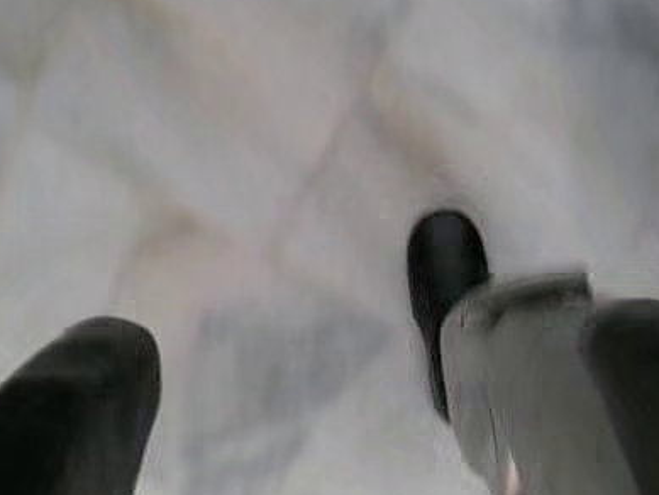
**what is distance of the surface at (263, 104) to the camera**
It's about 62.7 cm away.

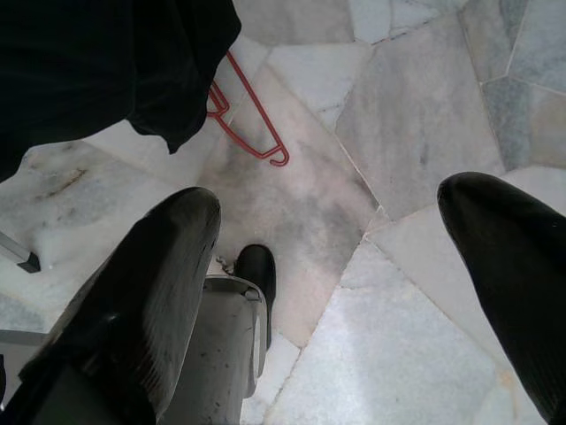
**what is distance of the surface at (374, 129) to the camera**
It's about 66.1 cm away.

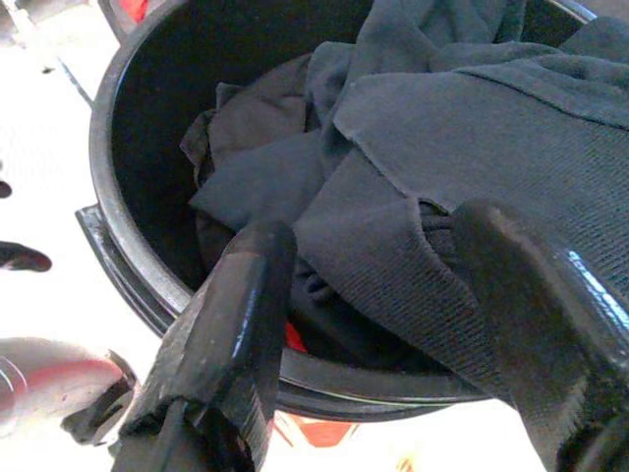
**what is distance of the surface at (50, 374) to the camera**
It's about 35.7 cm away.

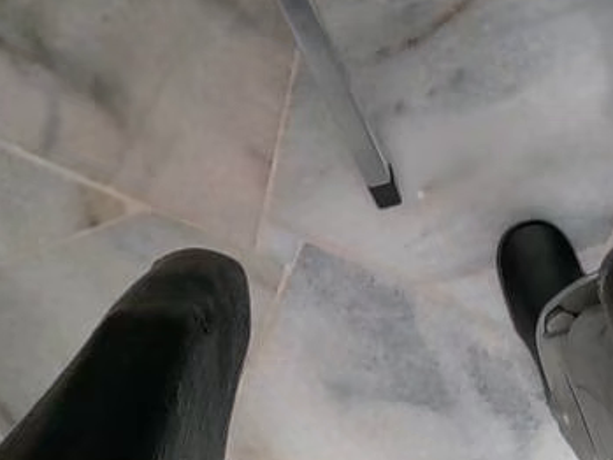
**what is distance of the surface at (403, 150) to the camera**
It's about 62.3 cm away.

